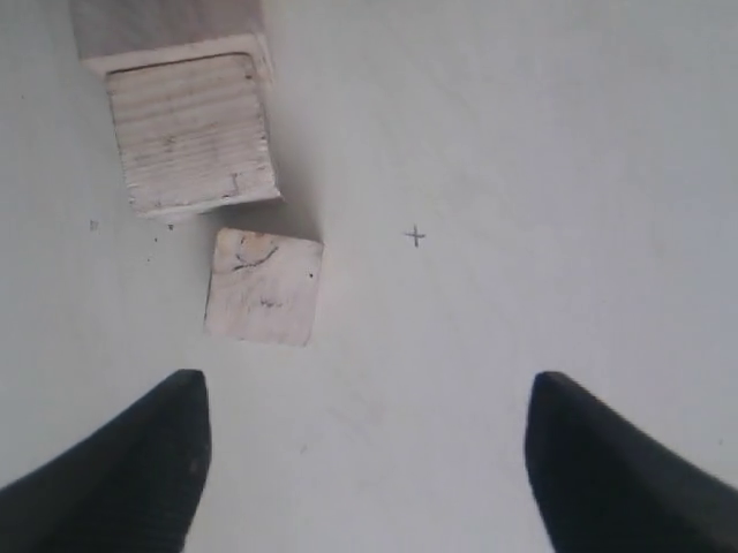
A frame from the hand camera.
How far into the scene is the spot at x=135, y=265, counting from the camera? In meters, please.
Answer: Approximately 0.24 m.
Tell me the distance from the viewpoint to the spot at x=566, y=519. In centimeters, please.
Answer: Approximately 10 cm.
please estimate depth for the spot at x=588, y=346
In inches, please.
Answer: Approximately 10 in.
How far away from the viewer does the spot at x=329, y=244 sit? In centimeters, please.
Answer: Approximately 25 cm.
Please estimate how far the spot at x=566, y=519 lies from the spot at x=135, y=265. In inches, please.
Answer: Approximately 8 in.
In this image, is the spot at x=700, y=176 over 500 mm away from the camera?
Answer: No.
